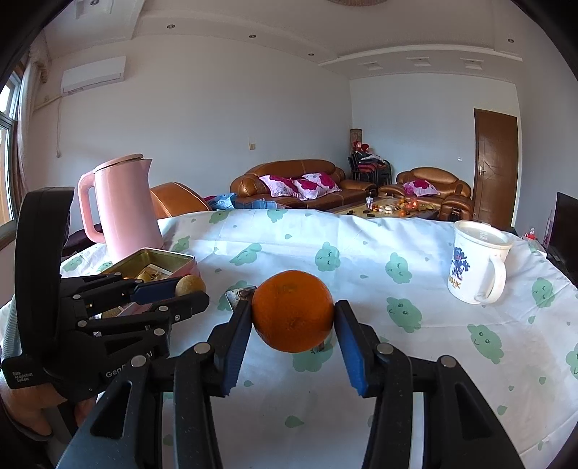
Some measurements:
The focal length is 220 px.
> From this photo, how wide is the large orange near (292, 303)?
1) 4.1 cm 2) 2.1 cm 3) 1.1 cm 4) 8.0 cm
1)
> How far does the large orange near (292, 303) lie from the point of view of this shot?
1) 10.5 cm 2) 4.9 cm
1)
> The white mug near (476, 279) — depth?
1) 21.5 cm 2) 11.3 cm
1)
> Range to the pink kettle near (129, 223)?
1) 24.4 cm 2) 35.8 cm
2)
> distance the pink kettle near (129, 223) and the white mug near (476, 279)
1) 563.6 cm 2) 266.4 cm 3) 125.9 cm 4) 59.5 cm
4)
